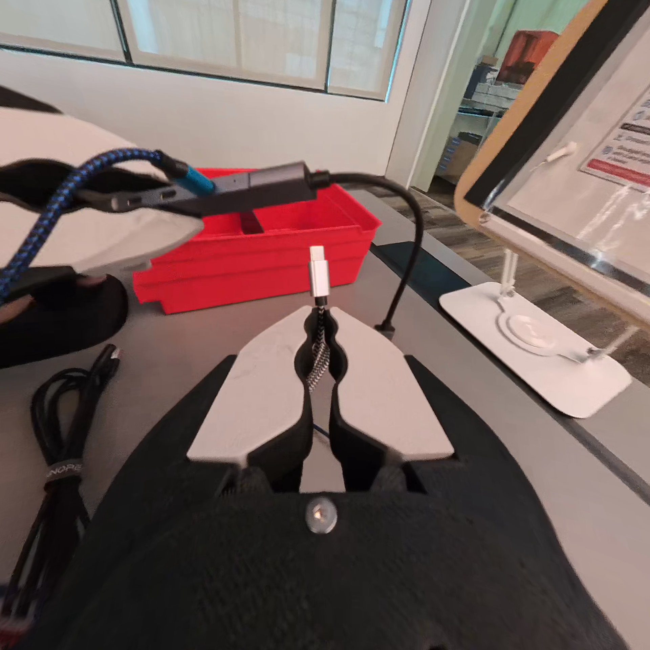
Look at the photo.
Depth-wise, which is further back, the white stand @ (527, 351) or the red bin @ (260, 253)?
The white stand

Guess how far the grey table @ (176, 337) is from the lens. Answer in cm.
Around 30.9 centimeters

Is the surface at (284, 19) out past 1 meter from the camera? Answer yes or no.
Yes

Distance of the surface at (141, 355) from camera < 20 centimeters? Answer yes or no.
No

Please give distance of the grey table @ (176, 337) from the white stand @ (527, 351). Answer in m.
Around 0.446 meters

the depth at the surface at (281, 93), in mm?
Around 2340 millimeters

